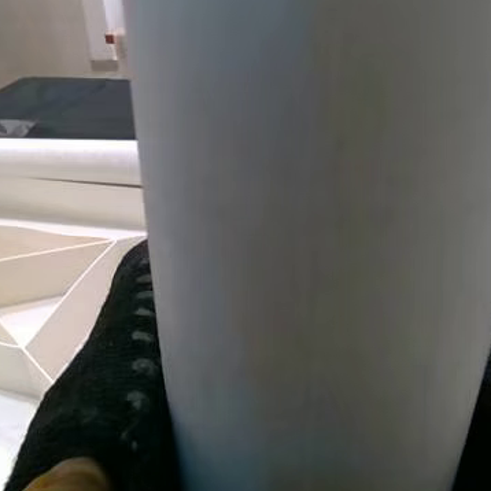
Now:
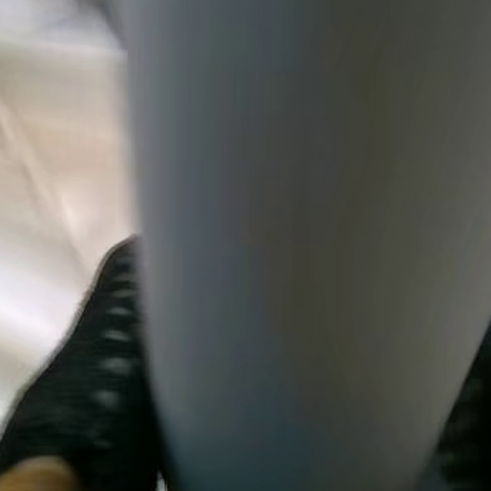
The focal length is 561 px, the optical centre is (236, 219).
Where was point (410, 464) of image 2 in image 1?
on the gripper
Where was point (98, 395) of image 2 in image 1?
on the gripper
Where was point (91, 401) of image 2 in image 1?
on the gripper
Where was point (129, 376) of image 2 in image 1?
on the gripper
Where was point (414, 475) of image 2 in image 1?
on the gripper
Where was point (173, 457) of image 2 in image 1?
on the gripper
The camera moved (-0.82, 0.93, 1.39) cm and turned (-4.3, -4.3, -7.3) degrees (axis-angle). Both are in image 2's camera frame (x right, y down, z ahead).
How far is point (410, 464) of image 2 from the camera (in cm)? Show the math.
Match in image 1: it moves with the camera, so can't triangulate
Depth by eye ≈ 6.2 cm
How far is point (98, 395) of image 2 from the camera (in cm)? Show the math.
Match in image 1: it moves with the camera, so can't triangulate
Depth by eye ≈ 5.8 cm
